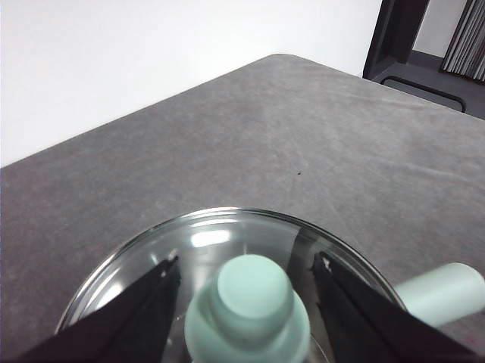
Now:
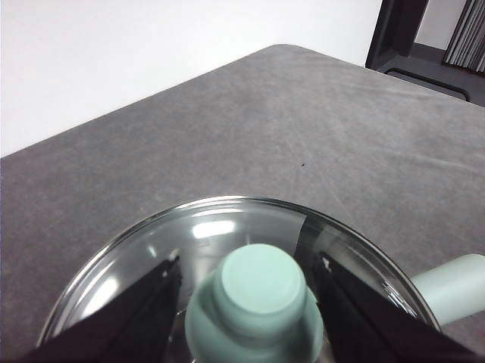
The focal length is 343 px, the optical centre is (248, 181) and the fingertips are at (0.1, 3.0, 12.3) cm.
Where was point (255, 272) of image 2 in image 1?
[249, 283]
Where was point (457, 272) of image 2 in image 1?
[440, 280]
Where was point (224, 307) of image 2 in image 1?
[220, 312]
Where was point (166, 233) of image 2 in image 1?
[167, 242]
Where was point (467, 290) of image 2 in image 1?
[449, 298]
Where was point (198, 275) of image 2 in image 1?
[196, 282]
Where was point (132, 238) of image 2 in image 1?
[135, 247]
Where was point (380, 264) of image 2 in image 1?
[367, 274]
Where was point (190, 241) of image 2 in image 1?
[189, 250]
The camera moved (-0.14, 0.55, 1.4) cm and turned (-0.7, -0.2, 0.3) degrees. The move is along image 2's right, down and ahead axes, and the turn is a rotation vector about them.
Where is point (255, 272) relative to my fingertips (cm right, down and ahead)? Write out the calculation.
Match in image 1: (249, 283)
Lens distortion: small
With the camera's turn undone = (249, 283) rotated by (0.7, 0.2, -0.3) degrees = (251, 278)
Parallax in y = 278 − 272 = 6 px, too small to triangulate
Estimated depth ≈ 11.0 cm
Right of the camera = (x − centre x) × depth / focal length = (255 − 248) × 11.0 / 343 = 0.2 cm
Down from the camera = (y − centre y) × depth / focal length = (272 − 181) × 11.0 / 343 = 2.9 cm
Offset = (right, down, depth) − fingertips = (0.2, 2.9, 11.0) − (0.1, 3.0, 12.3) = (0.1, -0.1, -1.3) cm
Is that point where the fingertips would close? yes
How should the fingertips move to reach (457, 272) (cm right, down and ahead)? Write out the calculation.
Match in image 1: (440, 280)
Lens distortion: small
With the camera's turn undone = (440, 280) rotated by (0.7, 0.2, -0.3) degrees = (441, 275)
Parallax in x = 441 − 457 = -16 px
Pixels from centre = 441 − 248 = 193 px
Depth = (focal length × move right − pixels from centre × move ahead) / parallax = (343 × (-0.14) − 193 × 1.4) / (-16) = (-48.02 − 270.2) / (-16) = -318.22 / (-16) = 19.9 cm
Right of the camera = (x − centre x) × depth / focal length = (457 − 248) × 19.9 / 343 = 12.1 cm
Down from the camera = (y − centre y) × depth / focal length = (272 − 181) × 19.9 / 343 = 5.3 cm
Offset = (right, down, depth) − fingertips = (12.1, 5.3, 19.9) − (0.1, 3.0, 12.3) = (12.0, 2.3, 7.6) cm
Is that point where the fingertips would close? no
